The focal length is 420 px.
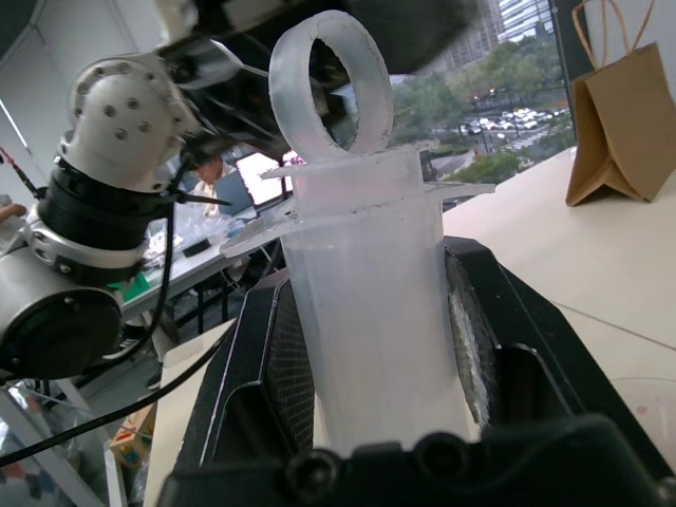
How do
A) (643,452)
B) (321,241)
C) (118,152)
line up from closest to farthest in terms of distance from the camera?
(643,452) → (321,241) → (118,152)

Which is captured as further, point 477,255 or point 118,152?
point 118,152

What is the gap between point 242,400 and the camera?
0.062 m

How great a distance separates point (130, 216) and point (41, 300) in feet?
0.218

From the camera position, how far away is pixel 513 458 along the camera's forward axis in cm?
5.5

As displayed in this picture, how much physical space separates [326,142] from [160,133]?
169 millimetres

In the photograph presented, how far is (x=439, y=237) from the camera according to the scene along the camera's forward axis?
8.4 cm

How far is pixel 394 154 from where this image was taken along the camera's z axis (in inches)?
2.97

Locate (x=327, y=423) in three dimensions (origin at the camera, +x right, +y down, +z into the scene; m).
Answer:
(-0.001, 0.037, 0.090)

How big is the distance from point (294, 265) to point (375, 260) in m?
0.016

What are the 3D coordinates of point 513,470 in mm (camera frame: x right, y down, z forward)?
(23, 28, 53)

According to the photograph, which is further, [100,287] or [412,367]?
[100,287]

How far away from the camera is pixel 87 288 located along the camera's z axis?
24.7cm

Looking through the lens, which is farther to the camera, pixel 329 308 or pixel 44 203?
pixel 44 203

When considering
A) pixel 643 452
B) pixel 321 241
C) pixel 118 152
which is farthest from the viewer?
pixel 118 152

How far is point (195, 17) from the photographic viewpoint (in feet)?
0.494

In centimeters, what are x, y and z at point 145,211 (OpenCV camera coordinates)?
(-11.2, -2.5, 24.8)

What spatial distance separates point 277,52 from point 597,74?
562 mm

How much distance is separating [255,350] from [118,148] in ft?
0.618

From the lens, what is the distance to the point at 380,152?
76mm

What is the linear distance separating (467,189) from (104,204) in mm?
215

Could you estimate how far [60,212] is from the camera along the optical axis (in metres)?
0.231

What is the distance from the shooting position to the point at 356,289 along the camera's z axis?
0.260 ft
